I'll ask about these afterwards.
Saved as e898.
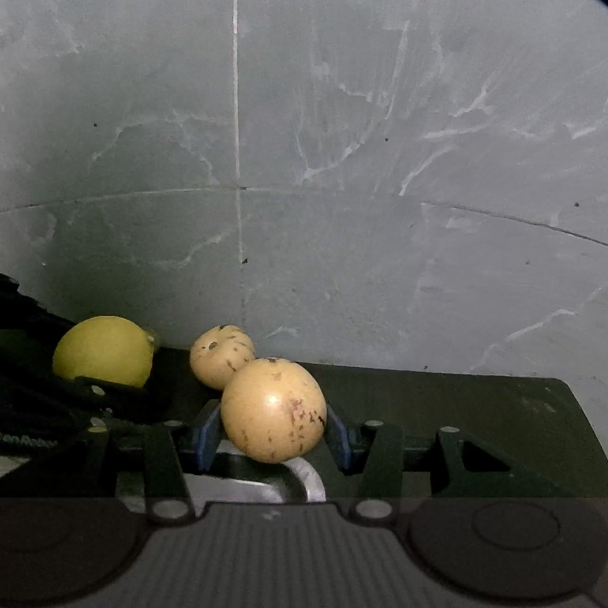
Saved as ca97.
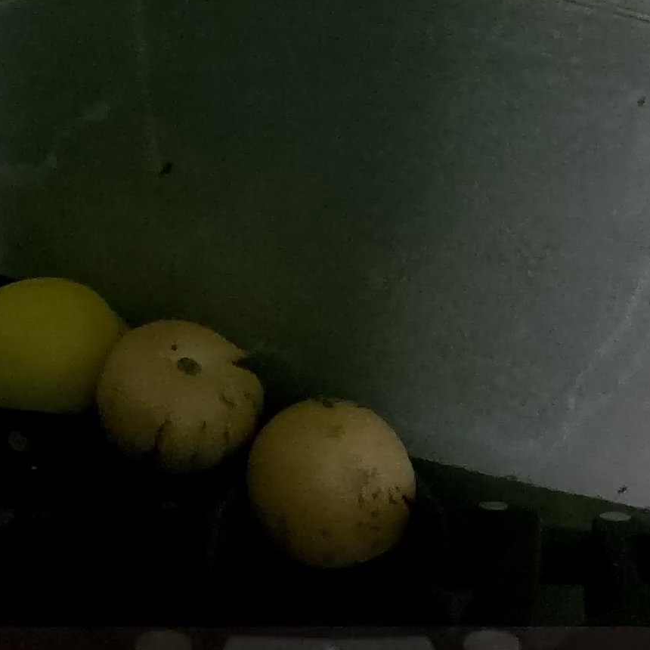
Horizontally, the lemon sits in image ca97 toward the left.
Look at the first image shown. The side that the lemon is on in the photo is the left.
